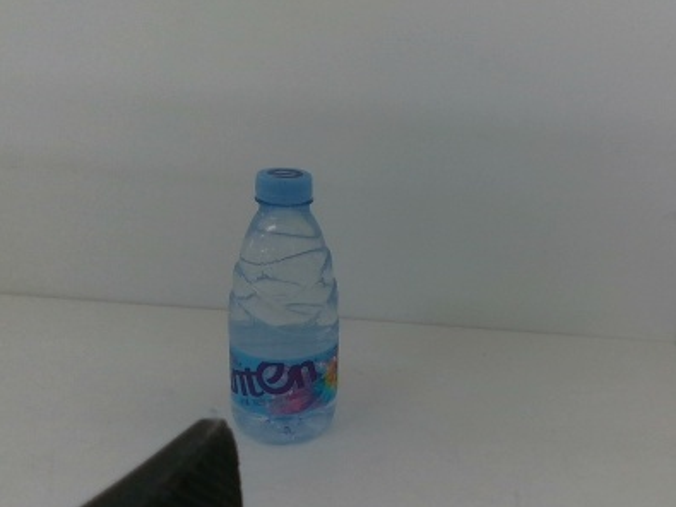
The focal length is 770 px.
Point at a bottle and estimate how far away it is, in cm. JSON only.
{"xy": [283, 307], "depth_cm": 44.3}
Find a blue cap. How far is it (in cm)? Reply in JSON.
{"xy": [283, 184], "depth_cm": 43.1}
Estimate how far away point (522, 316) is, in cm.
66.0
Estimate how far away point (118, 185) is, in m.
0.63
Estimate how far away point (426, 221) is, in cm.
63.3
